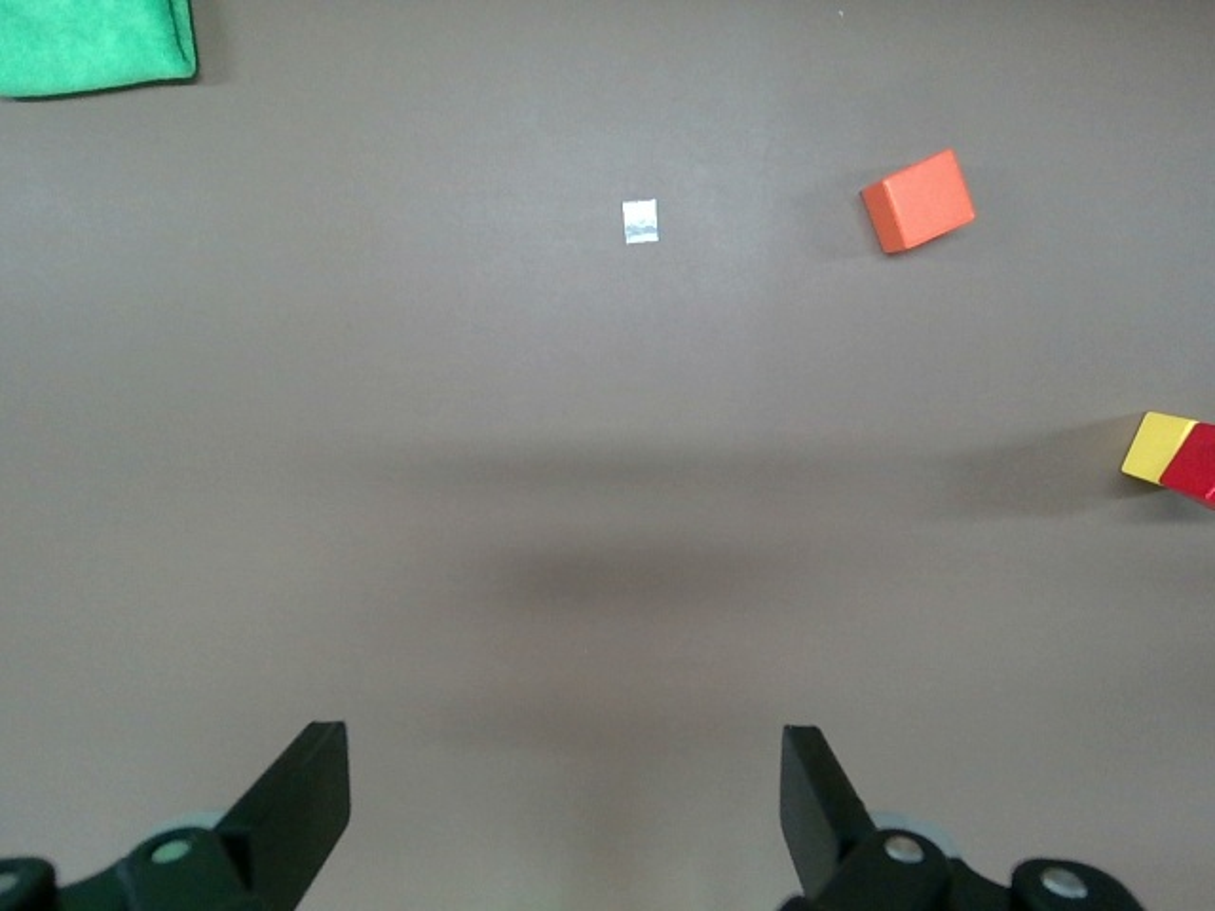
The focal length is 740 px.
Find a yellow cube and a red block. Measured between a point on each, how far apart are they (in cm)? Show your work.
Yellow cube: pixel (1162, 435), depth ~ 53.4 cm
Red block: pixel (1187, 475), depth ~ 49.6 cm
Offset across the image ~ 3.1 cm
Depth offset = 53.4 - 49.6 = 3.8 cm
Total distance = sqrt(offset across the image**2 + depth offset**2) = sqrt(3.1**2 + 3.8**2) = 4.9 cm
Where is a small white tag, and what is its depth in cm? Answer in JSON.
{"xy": [638, 213], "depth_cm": 53.9}
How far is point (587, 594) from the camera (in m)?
0.602
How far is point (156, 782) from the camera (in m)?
0.653
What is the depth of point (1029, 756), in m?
0.619
